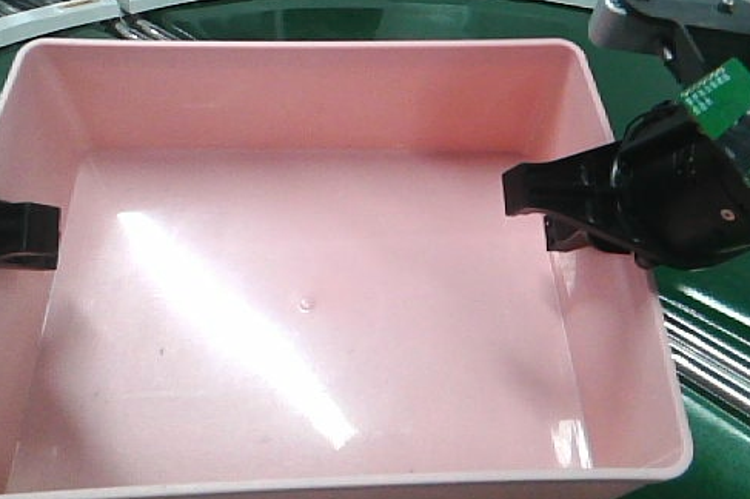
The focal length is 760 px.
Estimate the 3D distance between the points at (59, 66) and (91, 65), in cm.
2.0
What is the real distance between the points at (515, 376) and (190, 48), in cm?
25.9
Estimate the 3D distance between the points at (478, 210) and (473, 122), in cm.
5.7
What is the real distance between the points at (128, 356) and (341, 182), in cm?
16.6
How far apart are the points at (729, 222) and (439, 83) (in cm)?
20.1
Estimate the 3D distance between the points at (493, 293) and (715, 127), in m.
0.204
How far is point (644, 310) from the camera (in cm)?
35.1
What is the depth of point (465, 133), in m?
0.502
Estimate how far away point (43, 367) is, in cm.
41.8
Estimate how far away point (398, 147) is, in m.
0.509
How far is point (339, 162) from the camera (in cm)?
50.6
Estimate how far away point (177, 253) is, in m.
0.460
